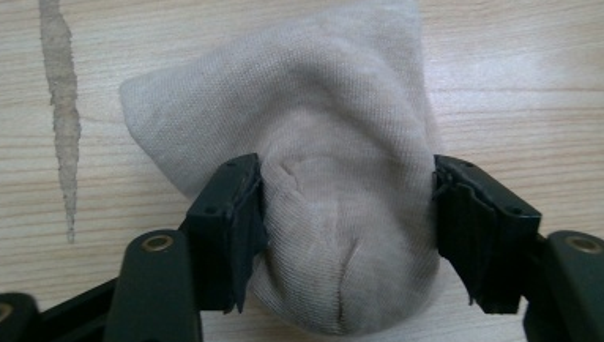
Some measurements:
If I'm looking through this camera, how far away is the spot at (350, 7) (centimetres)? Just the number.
9.6

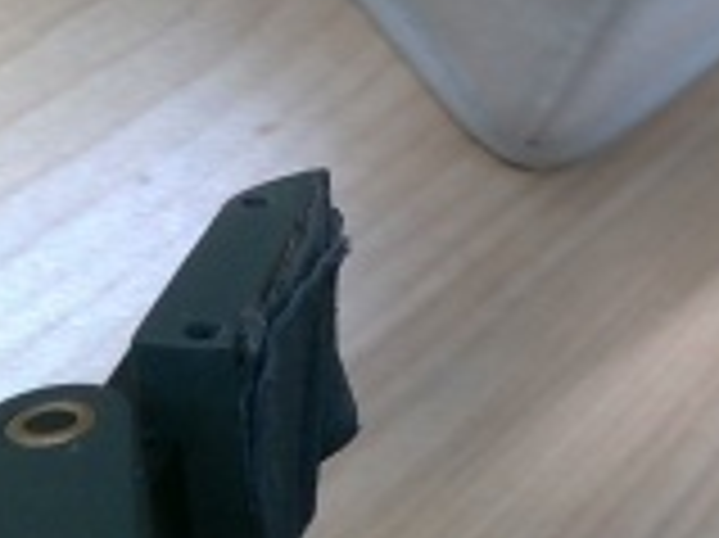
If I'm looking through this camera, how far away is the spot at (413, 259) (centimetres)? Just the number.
14.7

